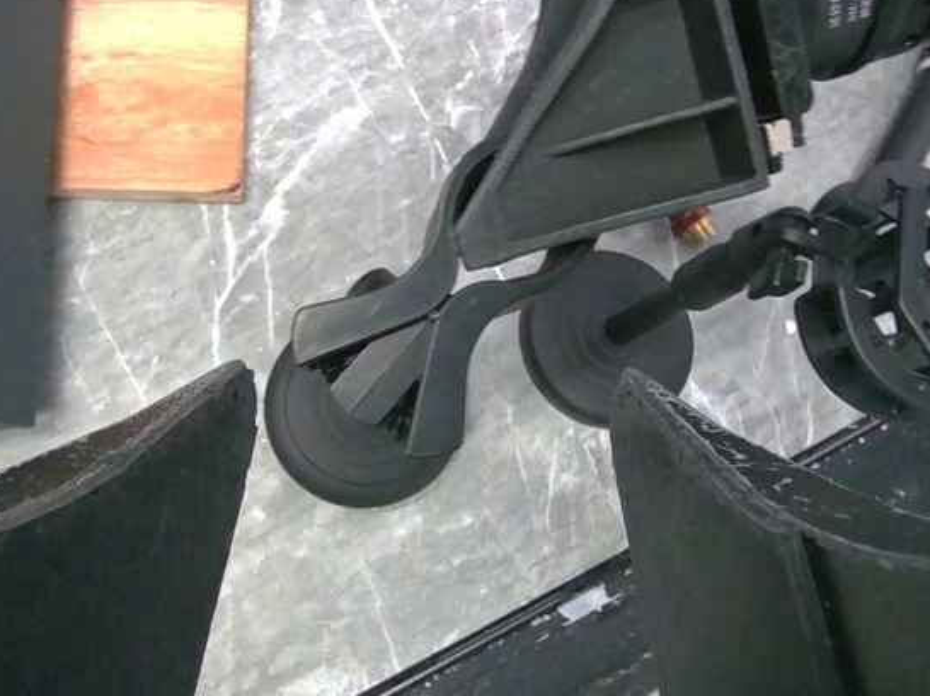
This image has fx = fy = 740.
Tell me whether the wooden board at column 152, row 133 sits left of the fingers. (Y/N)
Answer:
Y.
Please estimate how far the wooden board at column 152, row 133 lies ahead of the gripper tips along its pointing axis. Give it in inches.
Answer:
Roughly 10.0 inches.
